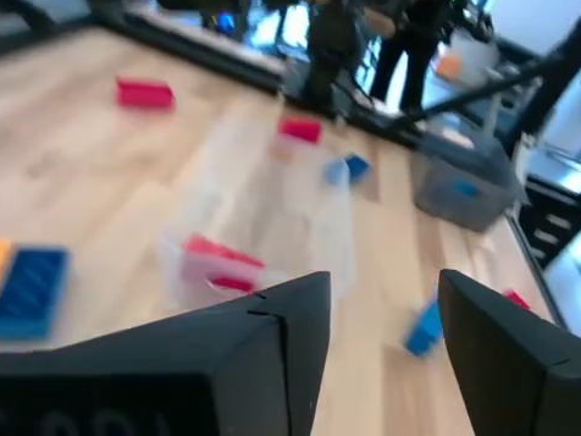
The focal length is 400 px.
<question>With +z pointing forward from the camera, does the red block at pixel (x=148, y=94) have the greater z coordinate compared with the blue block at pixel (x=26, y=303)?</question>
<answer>yes</answer>
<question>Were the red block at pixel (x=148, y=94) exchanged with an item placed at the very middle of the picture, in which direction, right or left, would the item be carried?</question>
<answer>left</answer>
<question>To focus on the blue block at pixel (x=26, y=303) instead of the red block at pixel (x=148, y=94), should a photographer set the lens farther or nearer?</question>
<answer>nearer</answer>
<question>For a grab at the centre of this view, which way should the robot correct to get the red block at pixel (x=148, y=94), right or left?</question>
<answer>left</answer>
